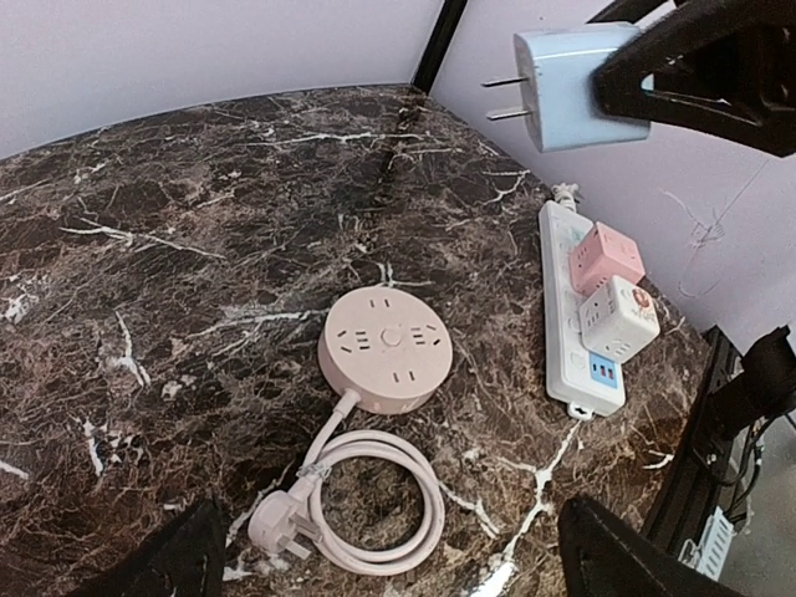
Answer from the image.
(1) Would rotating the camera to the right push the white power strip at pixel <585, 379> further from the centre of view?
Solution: No.
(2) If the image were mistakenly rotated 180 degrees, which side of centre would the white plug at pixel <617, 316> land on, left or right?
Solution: Left.
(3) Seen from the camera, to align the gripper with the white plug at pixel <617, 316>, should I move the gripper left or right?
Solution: Right.
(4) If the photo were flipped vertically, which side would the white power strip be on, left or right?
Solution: Right.
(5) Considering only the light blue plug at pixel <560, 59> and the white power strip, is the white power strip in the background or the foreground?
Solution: The background.
